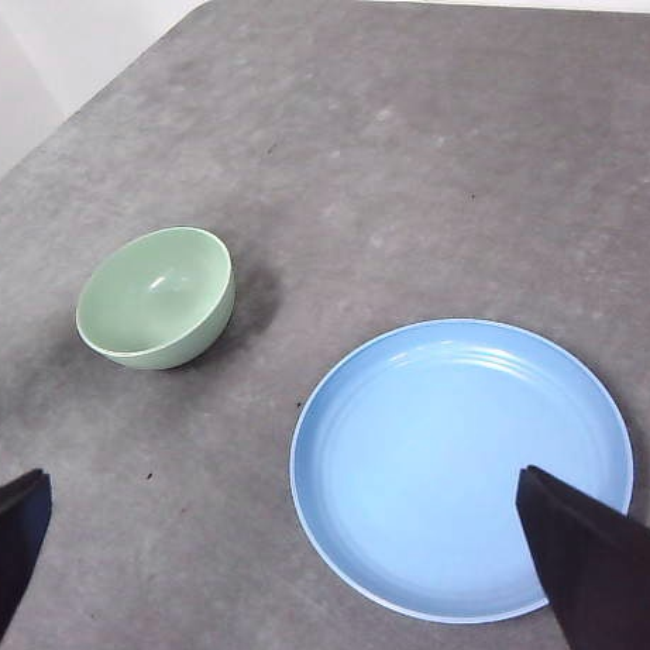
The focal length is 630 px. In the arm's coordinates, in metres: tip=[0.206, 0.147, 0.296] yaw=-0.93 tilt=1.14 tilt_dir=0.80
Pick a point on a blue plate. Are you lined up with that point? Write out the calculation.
Blue plate: pixel (463, 464)
Where the gripper would land if lowered vertically: below the picture
Error right in the picture: about 0.028 m
Error up in the picture: about 0.155 m
Picture right, in the arm's axes = (cos(yaw), sin(yaw)) = (cos(-0.93), sin(-0.93)) = (0.598, -0.802)
Picture up, in the arm's axes = (-sin(yaw), cos(yaw)) = (0.802, 0.598)
Move = error right * picture right + error up * picture up = 0.028 * (0.598, -0.802) + 0.155 * (0.802, 0.598) = (0.141, 0.070) m
New position = tip + move = (0.206, 0.147) + (0.141, 0.070) = (0.347, 0.217) m
Length of the move = sqrt(0.141^2 + 0.070^2) = 0.157 m
Lined up (within 0.02 m)? 0.157 >= 0.02, so no
